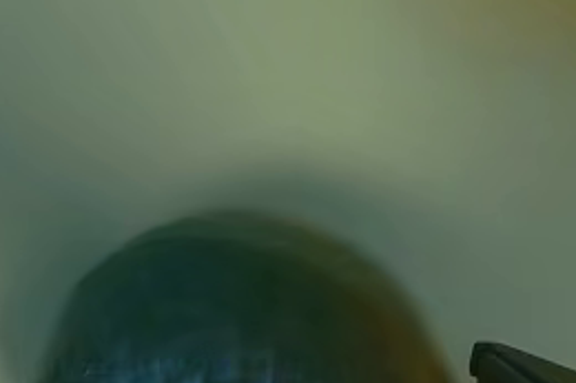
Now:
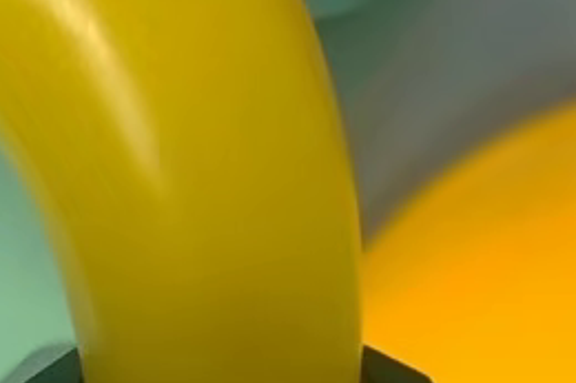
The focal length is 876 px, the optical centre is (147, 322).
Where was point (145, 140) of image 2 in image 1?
out of view
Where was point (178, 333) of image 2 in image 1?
out of view
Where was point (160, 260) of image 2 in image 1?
out of view
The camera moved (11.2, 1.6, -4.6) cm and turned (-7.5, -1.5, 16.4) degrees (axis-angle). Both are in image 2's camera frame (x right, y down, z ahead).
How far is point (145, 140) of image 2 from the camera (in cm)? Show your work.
In image 1: out of view, so can't triangulate
Depth ≈ 9.0 cm
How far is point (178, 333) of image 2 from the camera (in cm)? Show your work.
In image 1: out of view, so can't triangulate
Depth ≈ 9.9 cm
